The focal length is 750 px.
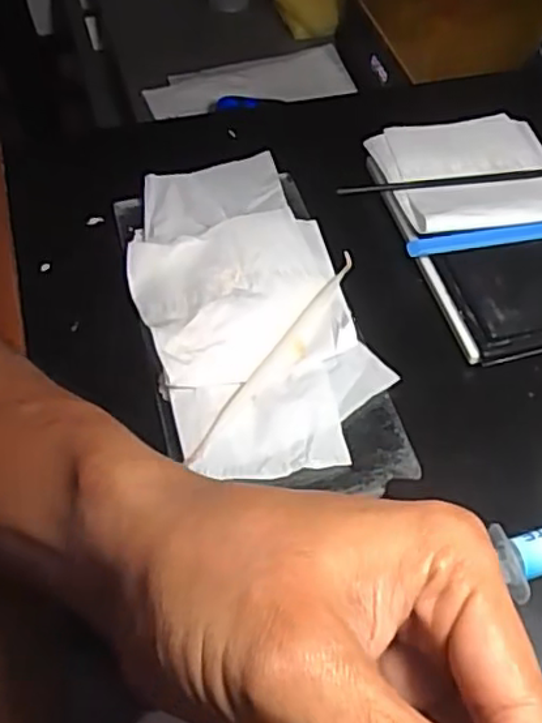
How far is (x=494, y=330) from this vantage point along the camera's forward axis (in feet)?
1.146

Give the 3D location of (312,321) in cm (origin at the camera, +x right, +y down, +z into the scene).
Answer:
(2.1, -2.0, 36.7)

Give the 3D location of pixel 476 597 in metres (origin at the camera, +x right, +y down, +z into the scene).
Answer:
(0.050, 0.057, 0.181)

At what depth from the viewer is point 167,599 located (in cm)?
18.1

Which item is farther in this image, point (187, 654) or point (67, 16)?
point (67, 16)

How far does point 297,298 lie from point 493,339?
99 millimetres

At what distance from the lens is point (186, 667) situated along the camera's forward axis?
17.2 cm

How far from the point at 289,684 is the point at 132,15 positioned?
3.332 ft

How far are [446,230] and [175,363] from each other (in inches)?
6.13

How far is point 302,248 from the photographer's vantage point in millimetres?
389

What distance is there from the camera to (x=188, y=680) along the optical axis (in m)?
0.171

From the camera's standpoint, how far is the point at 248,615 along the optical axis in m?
0.167

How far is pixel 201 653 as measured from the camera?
0.170 meters

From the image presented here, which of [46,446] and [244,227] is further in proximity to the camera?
[244,227]

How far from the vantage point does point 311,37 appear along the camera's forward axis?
84.6cm

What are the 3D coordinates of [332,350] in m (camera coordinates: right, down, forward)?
(0.030, -0.006, 0.354)

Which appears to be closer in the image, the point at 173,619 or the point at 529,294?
the point at 173,619

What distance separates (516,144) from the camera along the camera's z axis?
0.430 meters

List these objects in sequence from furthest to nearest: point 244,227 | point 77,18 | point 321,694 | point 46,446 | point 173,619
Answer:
point 77,18 → point 244,227 → point 46,446 → point 173,619 → point 321,694

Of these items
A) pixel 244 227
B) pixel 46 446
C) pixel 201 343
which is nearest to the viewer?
pixel 46 446

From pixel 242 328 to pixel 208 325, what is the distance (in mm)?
16

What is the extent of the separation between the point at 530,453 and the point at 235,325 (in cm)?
16.0
